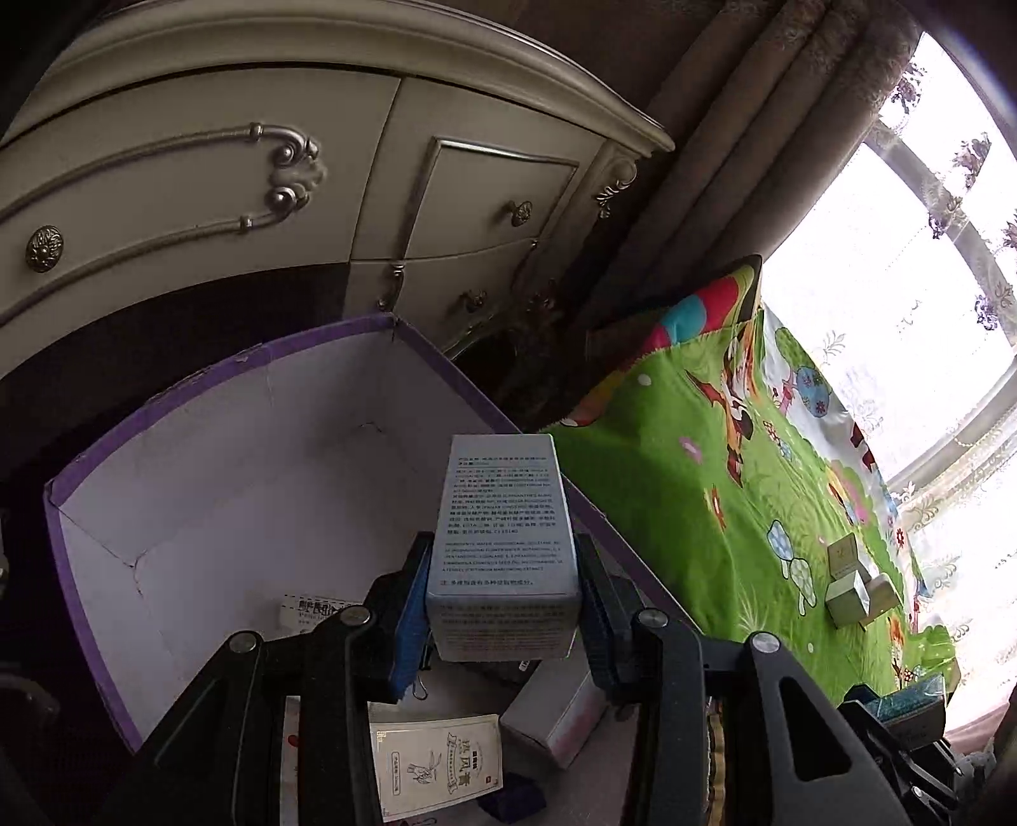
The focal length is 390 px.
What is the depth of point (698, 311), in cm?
30.3
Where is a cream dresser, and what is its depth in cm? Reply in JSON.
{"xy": [425, 147], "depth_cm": 20.9}
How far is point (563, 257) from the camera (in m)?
0.48
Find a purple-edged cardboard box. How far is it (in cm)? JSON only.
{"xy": [287, 469], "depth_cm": 25.9}
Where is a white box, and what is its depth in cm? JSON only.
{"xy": [503, 583], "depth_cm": 9.7}
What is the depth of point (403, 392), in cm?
26.2
